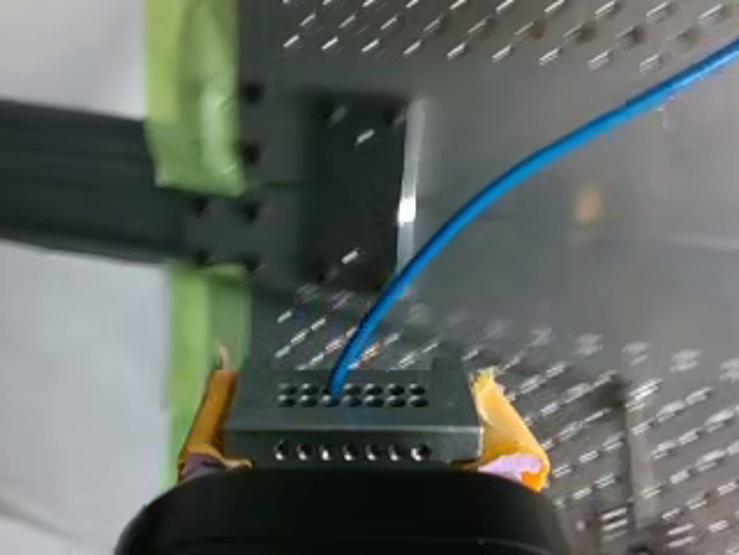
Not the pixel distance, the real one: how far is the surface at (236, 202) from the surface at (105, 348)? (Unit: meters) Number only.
0.133
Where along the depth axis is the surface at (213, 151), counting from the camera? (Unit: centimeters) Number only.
35.8
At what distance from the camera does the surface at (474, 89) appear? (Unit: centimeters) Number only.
31.4
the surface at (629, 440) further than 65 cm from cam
no
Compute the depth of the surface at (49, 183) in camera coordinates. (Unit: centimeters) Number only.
40.3
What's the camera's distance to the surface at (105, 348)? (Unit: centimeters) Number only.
41.4
